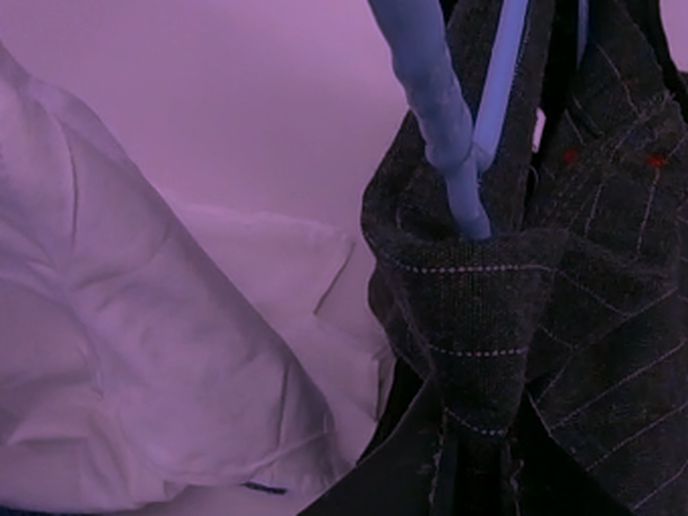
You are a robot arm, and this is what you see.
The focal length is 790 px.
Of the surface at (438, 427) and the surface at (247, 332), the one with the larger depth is the surface at (247, 332).
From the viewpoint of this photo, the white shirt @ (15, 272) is 11.1 inches away.
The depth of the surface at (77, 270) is 10.2 inches.
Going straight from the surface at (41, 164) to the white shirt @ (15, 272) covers 2.7 inches.
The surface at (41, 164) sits 8.9 inches from the camera.
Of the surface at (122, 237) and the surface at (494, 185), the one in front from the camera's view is the surface at (494, 185).
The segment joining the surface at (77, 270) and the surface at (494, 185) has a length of 6.9 inches.
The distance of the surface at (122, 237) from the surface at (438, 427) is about 6.5 inches.
